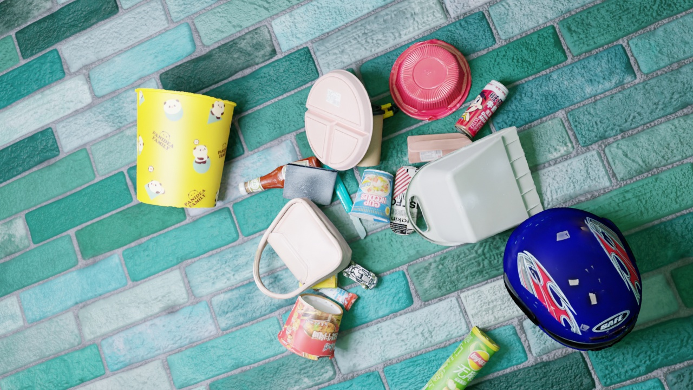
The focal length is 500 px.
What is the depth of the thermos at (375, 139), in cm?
115.8
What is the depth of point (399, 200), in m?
1.13
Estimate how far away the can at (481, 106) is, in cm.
113.3
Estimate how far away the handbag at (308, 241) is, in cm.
115.0
